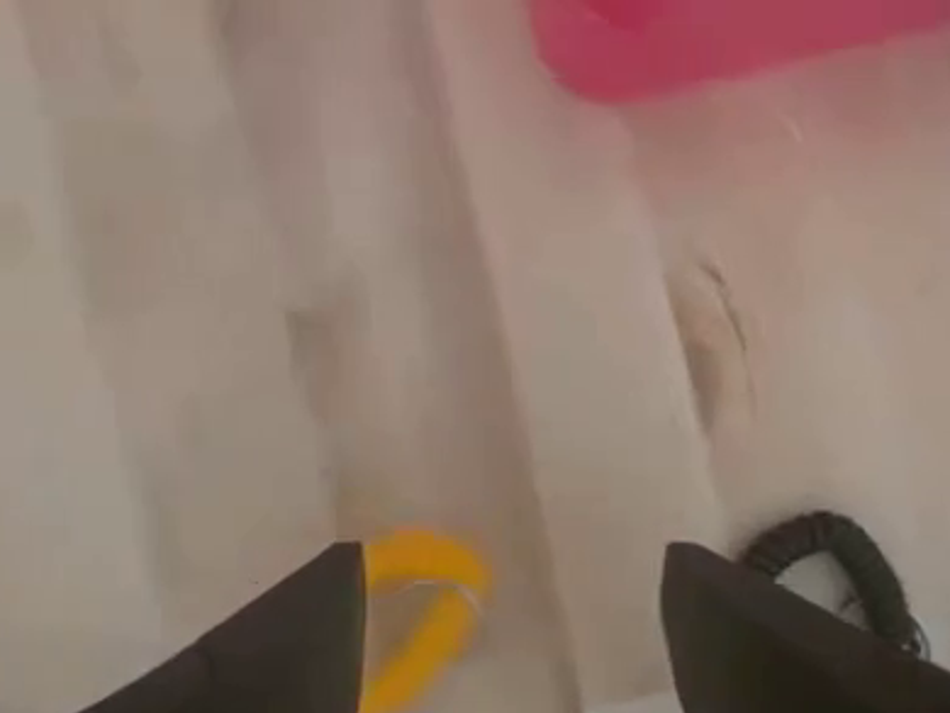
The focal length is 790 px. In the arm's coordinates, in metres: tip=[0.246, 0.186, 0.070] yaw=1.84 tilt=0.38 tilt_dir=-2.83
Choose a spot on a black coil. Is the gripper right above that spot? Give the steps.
Black coil: at (844, 573)
Going straight down, the gripper lands at: (493, 525)
Gap right in the picture ~ 0.085 m
Gap up in the picture ~ -0.011 m
Picture right, in the arm's axes = (cos(yaw), sin(yaw)) = (cos(1.84), sin(1.84)) = (-0.266, 0.964)
Picture up, in the arm's axes = (-sin(yaw), cos(yaw)) = (-0.964, -0.266)
Move = gap right * picture right + gap up * picture up = 0.085 * (-0.266, 0.964) + (-0.011) * (-0.964, -0.266) = (-0.012, 0.085) m
New position = tip + move = (0.246, 0.186) + (-0.012, 0.085) = (0.234, 0.271) m
Distance to move = sqrt((-0.012)**2 + 0.085**2) = 0.086 m
Lined up (within 0.02 m)? 0.086 >= 0.02, so no
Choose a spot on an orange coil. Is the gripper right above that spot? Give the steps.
Orange coil: at (415, 619)
Going straight down, the gripper lands at: (493, 525)
Gap right in the picture ~ -0.019 m
Gap up in the picture ~ -0.023 m
Picture right, in the arm's axes = (cos(yaw), sin(yaw)) = (cos(1.84), sin(1.84)) = (-0.266, 0.964)
Picture up, in the arm's axes = (-sin(yaw), cos(yaw)) = (-0.964, -0.266)
Move = gap right * picture right + gap up * picture up = -0.019 * (-0.266, 0.964) + (-0.023) * (-0.964, -0.266) = (0.027, -0.012) m
New position = tip + move = (0.246, 0.186) + (0.027, -0.012) = (0.273, 0.174) m
Distance to move = sqrt(0.027**2 + (-0.012)**2) = 0.030 m
Lined up (within 0.02 m)? 0.030 >= 0.02, so no
